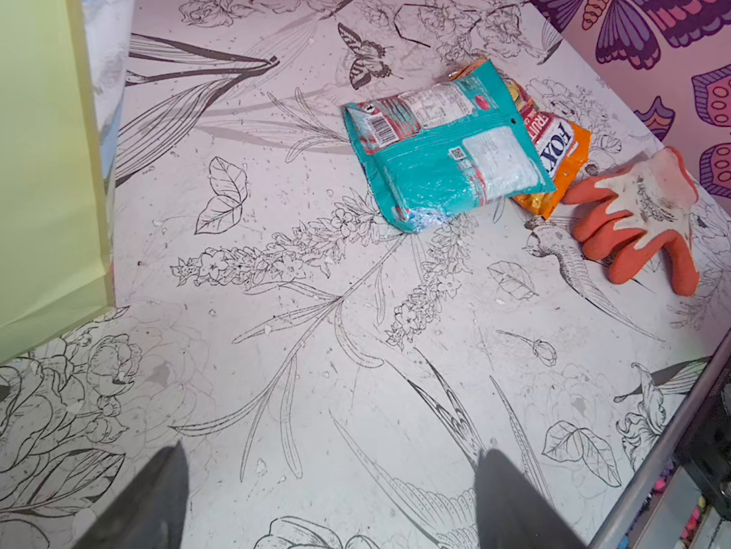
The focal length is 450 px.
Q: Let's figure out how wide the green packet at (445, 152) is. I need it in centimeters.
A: I'd say 11.6 centimetres.
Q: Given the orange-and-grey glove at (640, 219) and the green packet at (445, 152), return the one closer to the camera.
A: The nearer one is the green packet.
